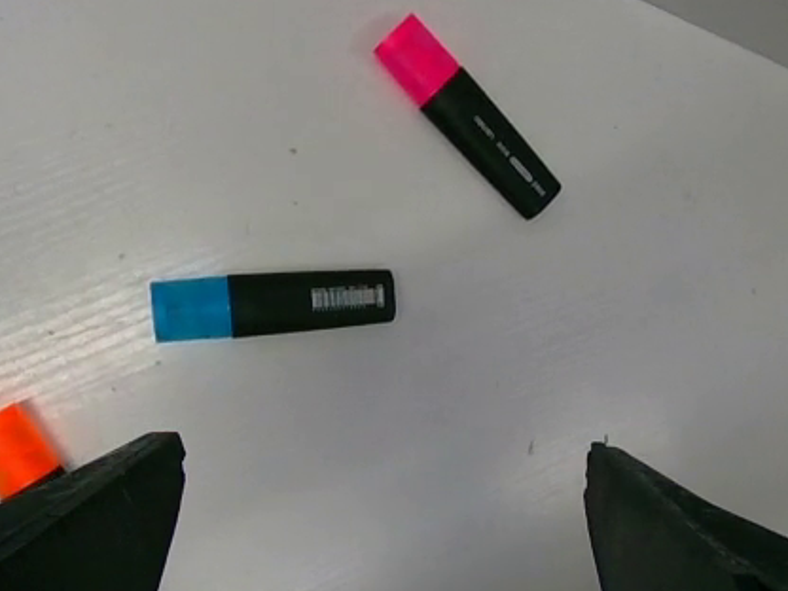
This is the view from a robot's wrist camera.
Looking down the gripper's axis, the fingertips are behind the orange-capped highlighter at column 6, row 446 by 3.4in.
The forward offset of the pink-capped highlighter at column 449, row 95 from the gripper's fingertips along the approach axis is 8.8in.
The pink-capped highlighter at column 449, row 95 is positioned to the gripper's right.
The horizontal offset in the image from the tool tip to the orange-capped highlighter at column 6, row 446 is 6.3in to the left.
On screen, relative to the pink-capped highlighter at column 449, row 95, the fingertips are lower.
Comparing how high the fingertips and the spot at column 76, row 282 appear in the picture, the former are lower.
